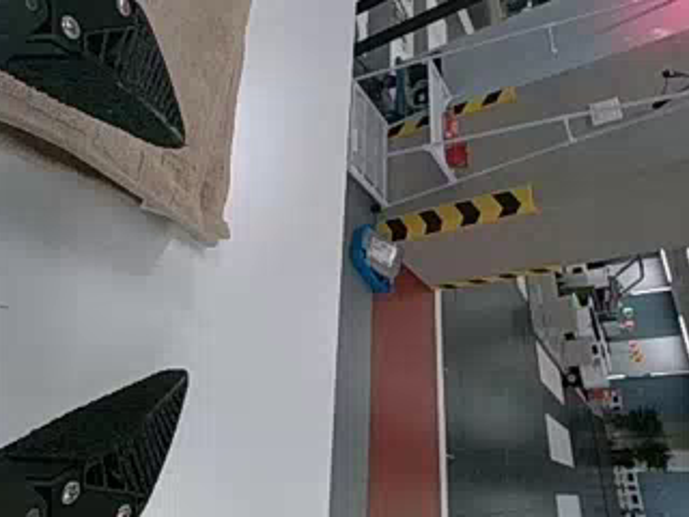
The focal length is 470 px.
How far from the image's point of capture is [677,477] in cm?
1082.8

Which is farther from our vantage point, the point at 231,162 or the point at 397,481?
the point at 397,481

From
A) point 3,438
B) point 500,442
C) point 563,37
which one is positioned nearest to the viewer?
point 3,438

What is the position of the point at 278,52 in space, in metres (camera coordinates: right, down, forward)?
(-0.063, -0.198, 0.450)

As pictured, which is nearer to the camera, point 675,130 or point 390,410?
point 675,130

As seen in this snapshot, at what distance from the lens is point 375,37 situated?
2.322m

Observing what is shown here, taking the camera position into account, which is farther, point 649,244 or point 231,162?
point 649,244

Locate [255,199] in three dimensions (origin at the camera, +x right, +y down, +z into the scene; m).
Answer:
(-0.071, -0.047, 0.379)

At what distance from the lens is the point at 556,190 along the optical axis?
200.4cm

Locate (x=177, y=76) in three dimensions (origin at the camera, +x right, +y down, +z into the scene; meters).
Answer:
(-0.111, -0.121, 0.316)

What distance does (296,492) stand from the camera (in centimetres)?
35.2

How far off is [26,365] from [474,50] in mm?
2616

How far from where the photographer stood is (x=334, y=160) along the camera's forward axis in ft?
1.658

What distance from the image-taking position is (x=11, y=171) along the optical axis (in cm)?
22.9

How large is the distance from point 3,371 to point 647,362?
13.661 metres

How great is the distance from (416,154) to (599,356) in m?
6.967

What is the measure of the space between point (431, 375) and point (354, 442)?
1001 mm

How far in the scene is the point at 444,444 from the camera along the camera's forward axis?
2787mm

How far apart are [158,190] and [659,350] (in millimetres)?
13581

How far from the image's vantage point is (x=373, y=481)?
200.8cm

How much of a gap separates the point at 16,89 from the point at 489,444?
3.894m

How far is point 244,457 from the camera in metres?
0.315

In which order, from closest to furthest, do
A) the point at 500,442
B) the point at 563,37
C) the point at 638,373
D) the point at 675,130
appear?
the point at 675,130 → the point at 563,37 → the point at 500,442 → the point at 638,373
